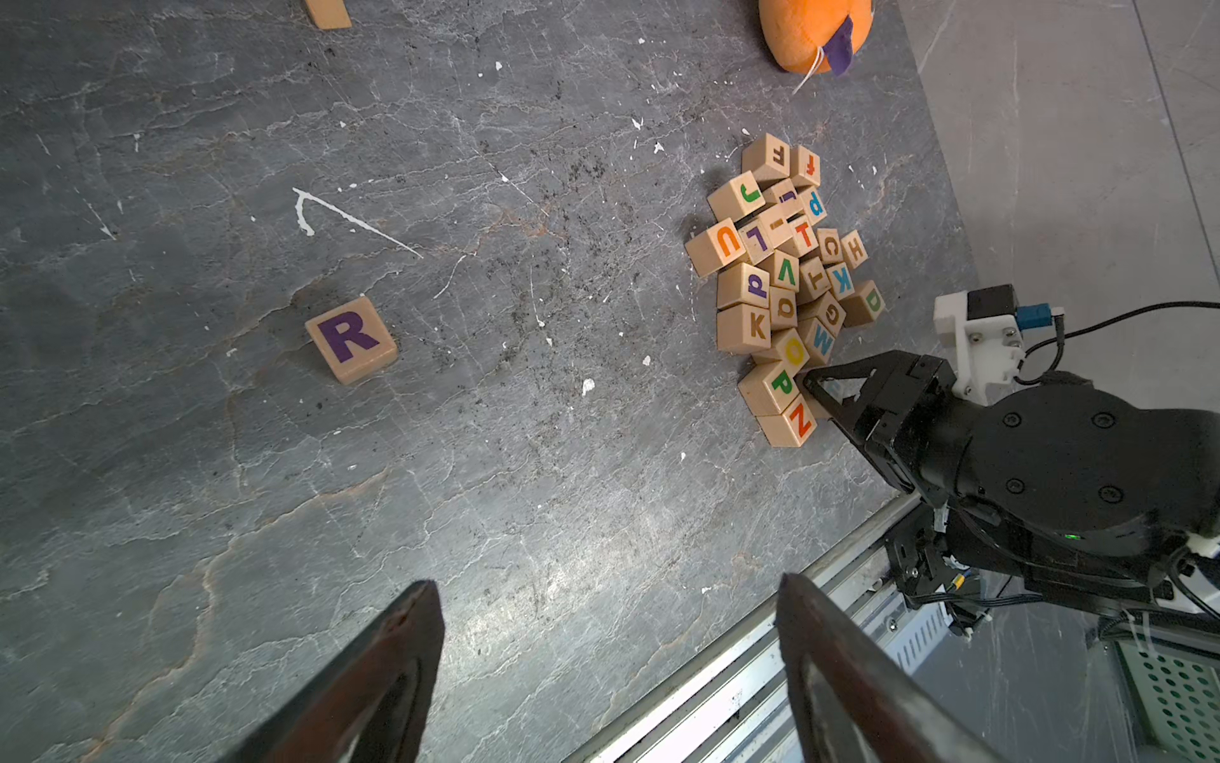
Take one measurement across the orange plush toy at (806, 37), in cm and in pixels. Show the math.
Real size ≈ 8.9 cm
Edges: (765, 37), (866, 37)
Size in the image = 866 - 765 = 101 px
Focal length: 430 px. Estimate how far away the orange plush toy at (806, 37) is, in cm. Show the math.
Depth = focal length · real size / size in the image = 430 · 8.9 / 101 = 37.9 cm
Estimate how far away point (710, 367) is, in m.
0.343
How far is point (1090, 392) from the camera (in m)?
0.175
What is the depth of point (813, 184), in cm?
39.5
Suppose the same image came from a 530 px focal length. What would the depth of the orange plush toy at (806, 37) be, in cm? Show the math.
Depth = focal length · real size / size in the image = 530 · 8.9 / 101 = 46.7 cm
